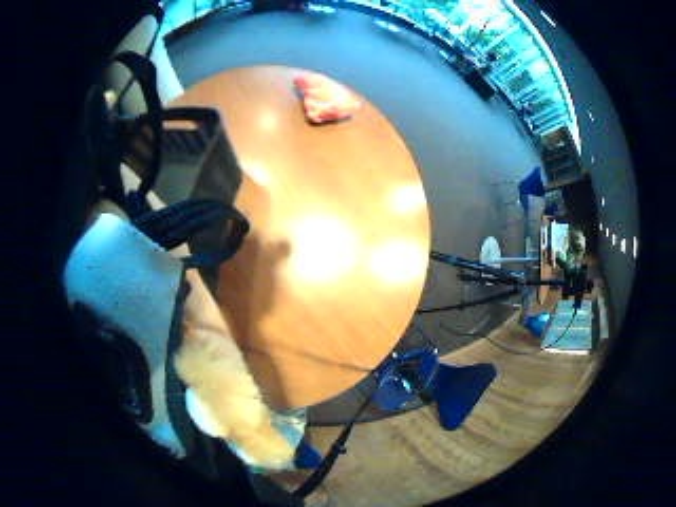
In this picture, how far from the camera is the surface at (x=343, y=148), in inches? I'd say 12.1 in.
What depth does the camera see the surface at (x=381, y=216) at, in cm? It's roughly 32.4 cm from the lens.
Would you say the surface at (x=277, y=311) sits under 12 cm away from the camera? No.
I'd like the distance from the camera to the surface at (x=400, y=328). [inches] Around 13.0 in.
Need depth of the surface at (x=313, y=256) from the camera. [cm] The camera is 28.4 cm from the surface at (x=313, y=256).
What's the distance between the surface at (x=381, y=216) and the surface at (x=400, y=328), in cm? ~26.0 cm
